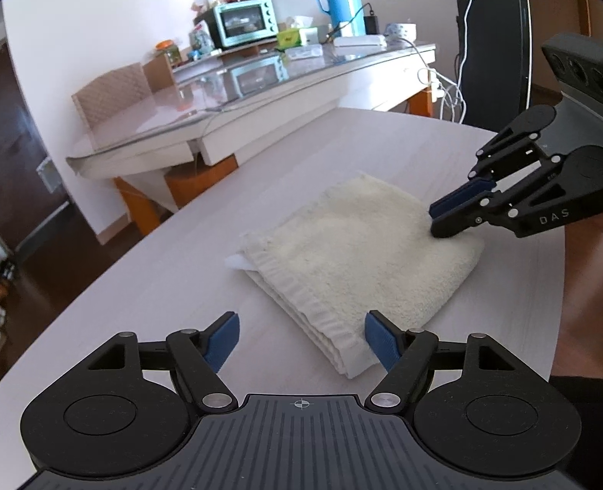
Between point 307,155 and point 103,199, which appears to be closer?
point 307,155

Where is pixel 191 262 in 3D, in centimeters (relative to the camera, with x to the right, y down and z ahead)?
(-10.4, 1.6, 25.7)

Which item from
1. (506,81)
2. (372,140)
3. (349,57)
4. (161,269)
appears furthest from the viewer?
(506,81)

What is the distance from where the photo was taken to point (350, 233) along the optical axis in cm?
22.2

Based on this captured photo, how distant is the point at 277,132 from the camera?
410 millimetres

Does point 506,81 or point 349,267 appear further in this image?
point 506,81

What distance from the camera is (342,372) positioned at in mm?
148

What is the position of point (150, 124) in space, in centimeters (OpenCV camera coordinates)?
(-21.7, -17.5, 34.6)

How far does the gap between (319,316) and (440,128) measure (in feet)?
1.157

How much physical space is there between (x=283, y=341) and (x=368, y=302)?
6.0cm

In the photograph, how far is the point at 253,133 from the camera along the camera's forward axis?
367 mm

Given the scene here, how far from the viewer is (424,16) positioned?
2.791 feet

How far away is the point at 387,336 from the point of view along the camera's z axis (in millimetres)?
113

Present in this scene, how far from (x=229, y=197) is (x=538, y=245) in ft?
1.078

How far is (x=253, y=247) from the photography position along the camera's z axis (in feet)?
0.748

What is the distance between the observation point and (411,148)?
33.4 centimetres

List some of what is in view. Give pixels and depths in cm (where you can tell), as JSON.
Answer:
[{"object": "mint toaster oven", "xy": [243, 21], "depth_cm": 133.6}, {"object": "pale wooden table", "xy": [155, 271], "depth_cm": 25.7}, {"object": "white tag", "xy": [235, 261], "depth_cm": 23.5}, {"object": "folded towel", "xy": [361, 256], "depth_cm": 20.3}, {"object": "glass-topped table", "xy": [261, 87]}]

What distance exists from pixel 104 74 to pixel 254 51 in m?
0.917
